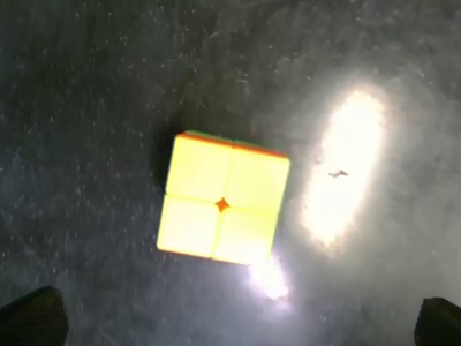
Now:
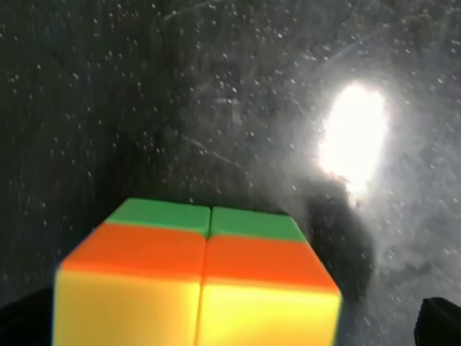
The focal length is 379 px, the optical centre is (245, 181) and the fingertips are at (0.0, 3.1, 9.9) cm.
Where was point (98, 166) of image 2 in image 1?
[172, 114]
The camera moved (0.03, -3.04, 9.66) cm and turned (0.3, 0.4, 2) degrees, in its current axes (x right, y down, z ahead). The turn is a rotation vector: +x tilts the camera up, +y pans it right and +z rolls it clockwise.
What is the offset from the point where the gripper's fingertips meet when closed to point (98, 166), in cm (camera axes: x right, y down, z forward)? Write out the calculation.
Match in image 1: (172, 114)
Lens distortion: small
Corrected for the turn = (172, 114) rotated by (-0.3, -0.4, -2) degrees = (167, 119)
Disparity in x = 167 − 98 = 69 px
Pixels from centre = 167 − 245 = -78 px
Depth = (focal length × move right − pixels from centre × move ahead) / disparity = (379 × 0.03 − (-78) × 9.66) / 69 = (11.37 − (-753.48)) / 69 = 764.85 / 69 = 11.1 cm
Right of the camera = (x − centre x) × depth / focal length = (98 − 245) × 11.1 / 379 = -4.3 cm
Down from the camera = (y − centre y) × depth / focal length = (166 − 181) × 11.1 / 379 = -0.4 cm
Offset = (right, down, depth) − fingertips = (-4.3, -0.4, 11.1) − (0.0, 3.1, 9.9) = (-4.3, -3.5, 1.2) cm
Would the fingertips close on that exact spot? no
